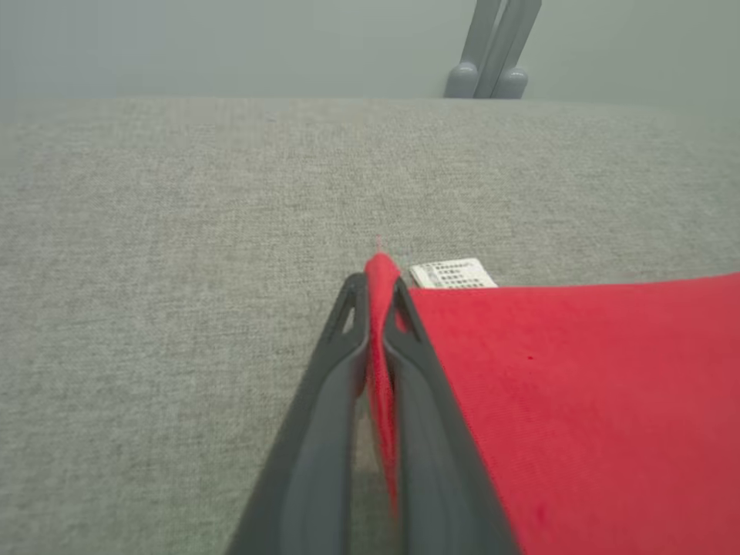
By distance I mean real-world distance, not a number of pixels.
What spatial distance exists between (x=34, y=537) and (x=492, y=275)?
5.87 inches

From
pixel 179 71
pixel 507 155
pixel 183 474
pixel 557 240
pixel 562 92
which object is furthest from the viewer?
pixel 562 92

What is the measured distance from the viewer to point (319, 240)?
0.139m

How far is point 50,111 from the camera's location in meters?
0.174

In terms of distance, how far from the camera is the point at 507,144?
0.615 feet

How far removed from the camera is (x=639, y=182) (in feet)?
0.589

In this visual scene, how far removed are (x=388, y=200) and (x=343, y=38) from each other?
14.79 inches

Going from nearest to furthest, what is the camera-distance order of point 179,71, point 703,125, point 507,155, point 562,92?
point 507,155, point 703,125, point 179,71, point 562,92

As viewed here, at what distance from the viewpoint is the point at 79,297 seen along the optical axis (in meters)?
0.118

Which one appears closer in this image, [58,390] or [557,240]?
[58,390]

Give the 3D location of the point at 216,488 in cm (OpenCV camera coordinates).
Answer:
(-3.9, 5.3, 9.4)

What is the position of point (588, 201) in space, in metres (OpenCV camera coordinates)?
(0.097, -0.034, 0.167)

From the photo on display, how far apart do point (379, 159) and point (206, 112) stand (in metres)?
0.092

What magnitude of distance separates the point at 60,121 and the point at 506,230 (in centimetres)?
21.2

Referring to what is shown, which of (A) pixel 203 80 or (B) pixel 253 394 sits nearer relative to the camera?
(B) pixel 253 394

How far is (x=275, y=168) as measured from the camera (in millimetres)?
160

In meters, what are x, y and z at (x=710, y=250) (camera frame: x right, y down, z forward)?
(0.144, -0.011, 0.157)

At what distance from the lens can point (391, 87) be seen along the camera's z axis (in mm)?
491

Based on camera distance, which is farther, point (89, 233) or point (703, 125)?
point (703, 125)

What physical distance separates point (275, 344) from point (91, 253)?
0.076 meters

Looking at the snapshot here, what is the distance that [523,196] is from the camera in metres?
0.165

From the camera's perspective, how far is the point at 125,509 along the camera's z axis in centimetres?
9.0

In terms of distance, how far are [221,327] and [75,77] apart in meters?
0.506
